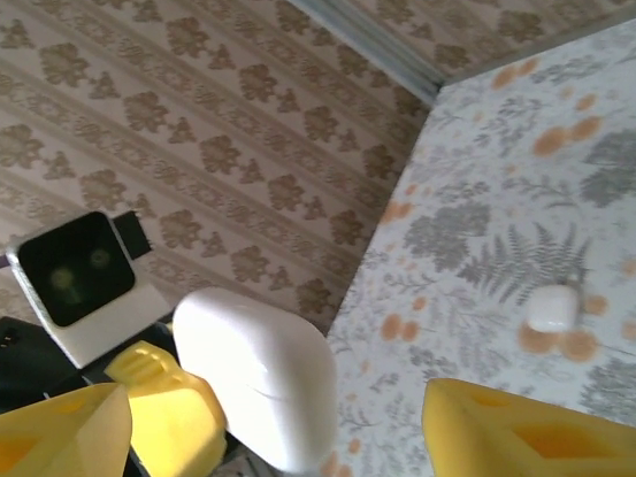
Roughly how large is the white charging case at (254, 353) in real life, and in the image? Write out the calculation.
Real size ≈ 5.5 cm
Opposite edges: (206, 288), (327, 453)
Size in the image = √((327 − 206)² + (453 − 288)²) = 205 px
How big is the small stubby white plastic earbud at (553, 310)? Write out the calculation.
Real size ≈ 4.3 cm
Opposite edges: (553, 285), (553, 332)
Size in the image = 332 − 285 = 47 px
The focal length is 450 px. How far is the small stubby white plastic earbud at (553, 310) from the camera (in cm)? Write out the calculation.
Distance from the camera = focal length × real size / size in the image = 450 × 4.3 / 47 = 41.2 cm
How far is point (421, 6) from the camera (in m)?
0.71
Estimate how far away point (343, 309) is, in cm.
75.2
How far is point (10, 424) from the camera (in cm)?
7.2
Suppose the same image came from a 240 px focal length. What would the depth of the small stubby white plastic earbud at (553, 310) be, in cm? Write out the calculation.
Distance from the camera = focal length × real size / size in the image = 240 × 4.3 / 47 = 22.0 cm
